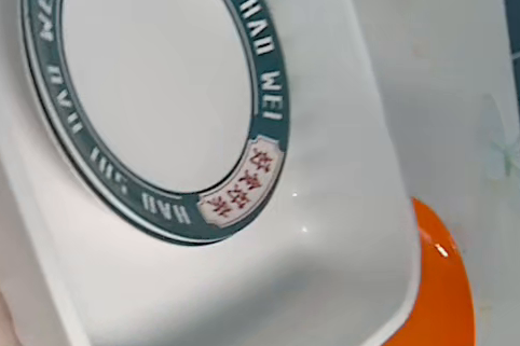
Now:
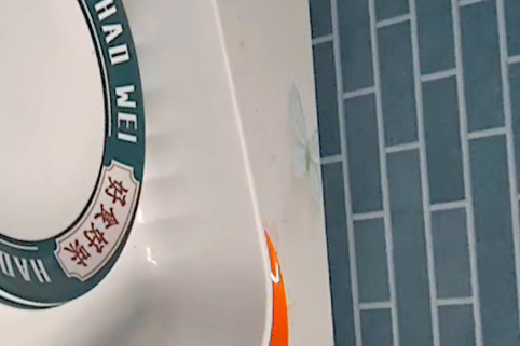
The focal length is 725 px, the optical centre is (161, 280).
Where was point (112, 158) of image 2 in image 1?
[258, 133]
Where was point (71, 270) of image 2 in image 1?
[212, 218]
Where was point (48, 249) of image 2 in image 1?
[191, 200]
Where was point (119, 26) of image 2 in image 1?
[263, 22]
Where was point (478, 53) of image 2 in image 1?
out of view
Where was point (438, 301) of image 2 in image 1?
out of view
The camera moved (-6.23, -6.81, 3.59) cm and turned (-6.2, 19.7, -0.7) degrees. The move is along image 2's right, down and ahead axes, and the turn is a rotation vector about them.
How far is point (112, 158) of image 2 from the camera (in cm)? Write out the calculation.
In image 1: (258, 133)
Lens distortion: small, but non-square pixels can throw off triangulation
Estimated depth ≈ 36.2 cm
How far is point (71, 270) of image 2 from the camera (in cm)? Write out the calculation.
In image 1: (212, 218)
Lens distortion: small
Without the rotation = (212, 218) rotated by (6.2, -19.7, 0.7) degrees = (-43, 132)
Shift in y = 132 − 270 = -138 px
Pixels from centre = 132 − 280 = -148 px
Depth = (focal length × move down − pixels from centre × move ahead) ÷ shift = (725 × (-6.81) − (-148) × 3.59) ÷ (-138) = (-4937.25 − (-531.32)) ÷ (-138) = -4405.93 ÷ (-138) = 31.9 cm
